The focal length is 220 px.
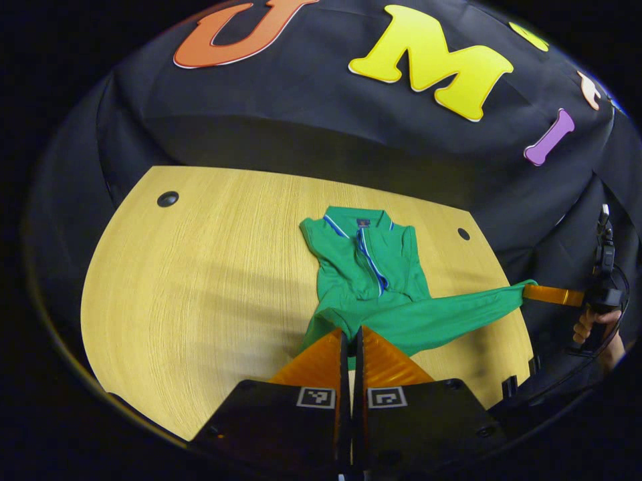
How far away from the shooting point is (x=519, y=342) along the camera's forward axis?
32.4 centimetres

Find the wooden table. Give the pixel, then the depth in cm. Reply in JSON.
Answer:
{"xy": [196, 280], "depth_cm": 30.2}

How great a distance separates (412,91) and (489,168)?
0.342 m

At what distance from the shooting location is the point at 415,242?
0.447 meters

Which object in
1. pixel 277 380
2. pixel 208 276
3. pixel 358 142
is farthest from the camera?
pixel 358 142

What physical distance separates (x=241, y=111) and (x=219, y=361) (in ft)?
1.677

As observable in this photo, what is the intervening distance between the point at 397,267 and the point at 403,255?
0.133 feet

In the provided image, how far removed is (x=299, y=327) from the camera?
0.975 feet

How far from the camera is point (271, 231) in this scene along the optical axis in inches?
15.90

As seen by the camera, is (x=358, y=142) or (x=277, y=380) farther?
(x=358, y=142)

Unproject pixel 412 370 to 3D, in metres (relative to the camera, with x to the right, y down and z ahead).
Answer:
(0.041, 0.072, 0.079)

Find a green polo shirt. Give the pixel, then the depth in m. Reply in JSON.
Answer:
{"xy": [374, 280], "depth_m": 0.351}

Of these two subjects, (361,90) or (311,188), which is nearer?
(361,90)

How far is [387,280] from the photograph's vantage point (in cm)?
35.6

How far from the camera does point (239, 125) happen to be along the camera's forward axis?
387 mm

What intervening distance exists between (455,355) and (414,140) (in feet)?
1.751

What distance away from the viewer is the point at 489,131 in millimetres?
332

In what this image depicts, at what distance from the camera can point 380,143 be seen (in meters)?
0.435

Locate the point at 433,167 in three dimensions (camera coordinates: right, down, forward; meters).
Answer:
(0.287, -0.222, 0.472)
